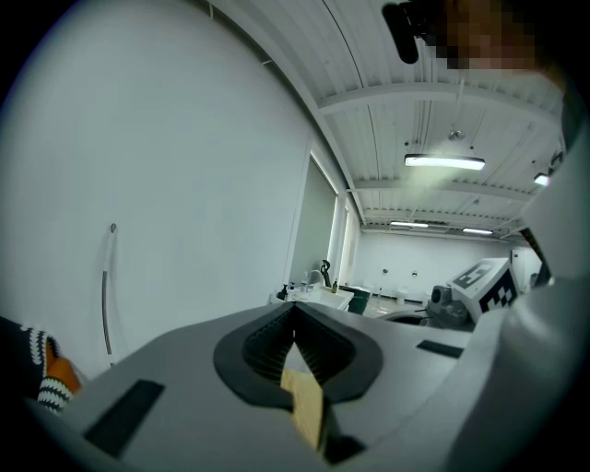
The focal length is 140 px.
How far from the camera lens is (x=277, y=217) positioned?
108.6 cm

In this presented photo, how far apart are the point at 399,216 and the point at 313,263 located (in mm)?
2826

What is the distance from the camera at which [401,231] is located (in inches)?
138.00

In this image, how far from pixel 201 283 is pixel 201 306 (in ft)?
0.422

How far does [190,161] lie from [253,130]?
520 millimetres

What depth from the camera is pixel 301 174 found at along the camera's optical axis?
4.389 ft

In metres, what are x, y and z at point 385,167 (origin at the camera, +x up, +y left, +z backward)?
(1.097, -1.461, -1.863)

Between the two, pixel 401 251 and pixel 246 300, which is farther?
pixel 401 251

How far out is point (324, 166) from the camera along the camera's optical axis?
1866 mm

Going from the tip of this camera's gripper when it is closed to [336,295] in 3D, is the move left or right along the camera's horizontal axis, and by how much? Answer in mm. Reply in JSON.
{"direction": "right", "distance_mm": 451}

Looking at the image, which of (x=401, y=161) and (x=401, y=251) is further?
(x=401, y=251)

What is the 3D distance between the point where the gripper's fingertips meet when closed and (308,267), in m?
1.707

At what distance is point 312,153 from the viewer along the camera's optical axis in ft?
5.462

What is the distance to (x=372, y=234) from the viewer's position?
3997mm

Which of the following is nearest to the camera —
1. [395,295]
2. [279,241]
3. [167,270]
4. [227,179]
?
[167,270]

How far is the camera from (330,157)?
6.163 feet

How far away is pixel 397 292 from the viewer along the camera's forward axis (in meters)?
3.300

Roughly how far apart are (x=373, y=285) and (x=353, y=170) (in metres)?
3.355

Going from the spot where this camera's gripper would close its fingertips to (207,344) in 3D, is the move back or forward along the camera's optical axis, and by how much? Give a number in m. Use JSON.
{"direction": "back", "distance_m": 0.060}

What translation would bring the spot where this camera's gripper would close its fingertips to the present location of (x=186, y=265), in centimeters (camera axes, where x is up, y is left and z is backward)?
(-8.9, 51.4, -44.1)

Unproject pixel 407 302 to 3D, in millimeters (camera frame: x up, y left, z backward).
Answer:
(-1947, -3252, -3147)

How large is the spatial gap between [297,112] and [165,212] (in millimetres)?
1559

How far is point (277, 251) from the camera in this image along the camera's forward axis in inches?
43.26

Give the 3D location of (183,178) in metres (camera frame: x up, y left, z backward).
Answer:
(0.263, 0.507, -0.513)

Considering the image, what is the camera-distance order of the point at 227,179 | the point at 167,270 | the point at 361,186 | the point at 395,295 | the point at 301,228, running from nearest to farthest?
1. the point at 167,270
2. the point at 227,179
3. the point at 301,228
4. the point at 361,186
5. the point at 395,295

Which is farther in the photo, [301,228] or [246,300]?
[301,228]

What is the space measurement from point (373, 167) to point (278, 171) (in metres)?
1.736
